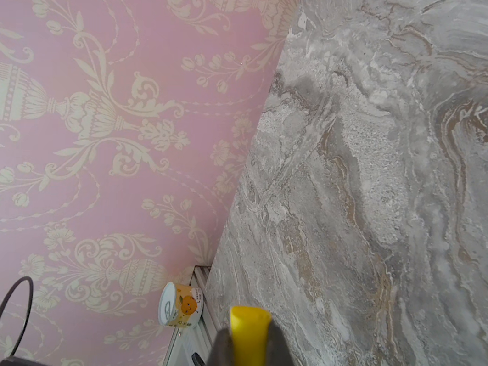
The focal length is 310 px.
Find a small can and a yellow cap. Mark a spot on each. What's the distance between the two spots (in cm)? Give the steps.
Small can: at (181, 306), depth ≈ 58.6 cm
Yellow cap: at (251, 319), depth ≈ 9.5 cm
Difference in the image plane ≈ 23.8 cm
Depth difference = 58.6 − 9.5 = 49.1 cm
Distance = √(difference in the image plane² + depth difference²) = √(23.8² + 49.1²) = 54.6 cm
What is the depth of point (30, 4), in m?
0.448
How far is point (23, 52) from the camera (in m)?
0.461
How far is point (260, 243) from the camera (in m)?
0.482
